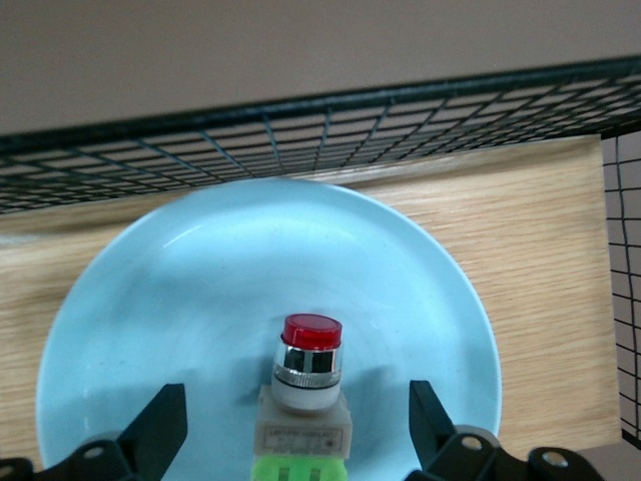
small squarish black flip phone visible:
Nope.
